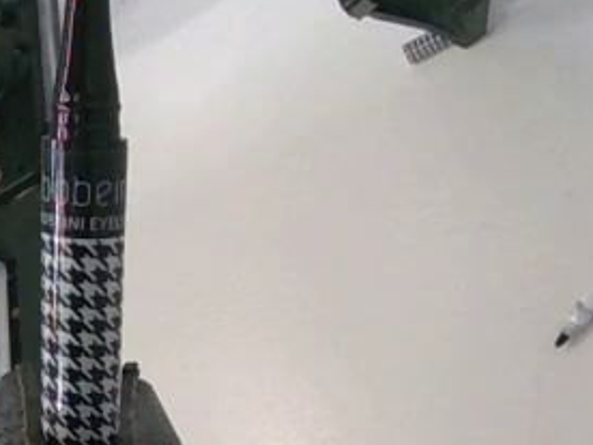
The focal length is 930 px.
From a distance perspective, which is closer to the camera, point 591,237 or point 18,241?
point 591,237

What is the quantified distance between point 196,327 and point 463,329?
0.125m

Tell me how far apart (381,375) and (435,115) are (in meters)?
0.120

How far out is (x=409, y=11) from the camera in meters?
0.412

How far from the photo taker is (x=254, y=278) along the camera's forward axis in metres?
0.433

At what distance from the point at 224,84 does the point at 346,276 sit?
147 mm

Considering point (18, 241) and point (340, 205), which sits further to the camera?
point (18, 241)

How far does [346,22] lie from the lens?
0.482m

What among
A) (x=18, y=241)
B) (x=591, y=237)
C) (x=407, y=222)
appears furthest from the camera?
(x=18, y=241)

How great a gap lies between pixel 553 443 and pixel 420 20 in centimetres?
18.3

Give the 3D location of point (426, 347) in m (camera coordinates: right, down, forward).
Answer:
(0.049, 0.049, 0.379)

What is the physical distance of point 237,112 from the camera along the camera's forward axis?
489 mm

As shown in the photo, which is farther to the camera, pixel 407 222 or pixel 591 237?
pixel 407 222

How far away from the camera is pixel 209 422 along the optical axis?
1.338 feet

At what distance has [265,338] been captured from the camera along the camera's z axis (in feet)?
1.362

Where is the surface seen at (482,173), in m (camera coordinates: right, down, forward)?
(0.073, -0.019, 0.405)

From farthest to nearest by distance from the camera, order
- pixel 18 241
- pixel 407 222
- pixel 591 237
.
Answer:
pixel 18 241 → pixel 407 222 → pixel 591 237

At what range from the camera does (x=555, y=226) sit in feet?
1.247

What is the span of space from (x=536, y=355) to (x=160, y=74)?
0.903ft

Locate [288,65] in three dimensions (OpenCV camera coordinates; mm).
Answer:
(-6, -79, 488)

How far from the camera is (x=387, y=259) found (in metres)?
0.406

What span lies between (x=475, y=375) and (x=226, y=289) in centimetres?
12.6

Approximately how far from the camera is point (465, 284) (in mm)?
384
